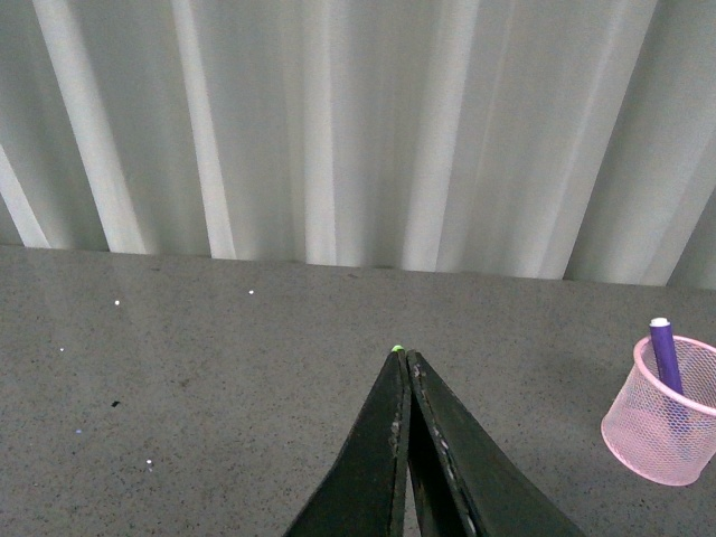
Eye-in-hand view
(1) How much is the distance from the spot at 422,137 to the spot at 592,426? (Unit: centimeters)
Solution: 38.0
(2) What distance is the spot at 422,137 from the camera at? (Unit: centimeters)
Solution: 56.8
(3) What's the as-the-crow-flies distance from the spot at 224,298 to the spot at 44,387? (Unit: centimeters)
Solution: 21.4
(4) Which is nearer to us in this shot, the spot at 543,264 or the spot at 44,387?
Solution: spot at 44,387
